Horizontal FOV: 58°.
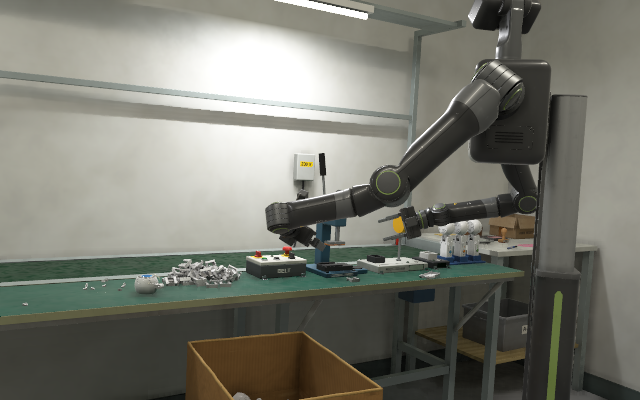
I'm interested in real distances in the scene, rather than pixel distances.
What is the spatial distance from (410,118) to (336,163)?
1.591ft

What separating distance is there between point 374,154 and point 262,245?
78.8cm

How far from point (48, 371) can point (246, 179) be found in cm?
114.4

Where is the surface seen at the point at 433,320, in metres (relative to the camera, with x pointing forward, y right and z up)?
(3.420, 0.666, -0.707)

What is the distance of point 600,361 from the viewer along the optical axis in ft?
10.26

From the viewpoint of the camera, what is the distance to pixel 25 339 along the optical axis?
2.27 meters

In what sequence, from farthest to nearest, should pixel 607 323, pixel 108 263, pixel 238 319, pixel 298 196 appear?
1. pixel 607 323
2. pixel 238 319
3. pixel 108 263
4. pixel 298 196

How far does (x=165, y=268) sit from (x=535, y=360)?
1.32 m

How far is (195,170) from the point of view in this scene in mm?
2577

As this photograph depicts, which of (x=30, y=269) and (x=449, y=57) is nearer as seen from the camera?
(x=30, y=269)

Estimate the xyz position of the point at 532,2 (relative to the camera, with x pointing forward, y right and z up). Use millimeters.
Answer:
(1612, 588, 547)

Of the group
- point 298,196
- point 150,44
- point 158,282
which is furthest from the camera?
point 150,44

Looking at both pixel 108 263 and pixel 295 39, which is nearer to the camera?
pixel 108 263

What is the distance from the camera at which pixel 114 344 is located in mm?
2456

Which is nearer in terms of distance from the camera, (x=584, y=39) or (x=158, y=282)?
(x=158, y=282)

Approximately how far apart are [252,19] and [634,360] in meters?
2.54

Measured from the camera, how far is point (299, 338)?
190.7 cm

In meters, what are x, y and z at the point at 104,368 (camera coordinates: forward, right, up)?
(2.443, -0.904, -0.707)

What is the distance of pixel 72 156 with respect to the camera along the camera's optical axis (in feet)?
7.57

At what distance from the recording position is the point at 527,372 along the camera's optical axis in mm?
1637

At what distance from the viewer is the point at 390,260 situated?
96.05 inches

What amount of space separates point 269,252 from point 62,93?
1.09 m

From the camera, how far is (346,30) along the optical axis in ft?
9.61
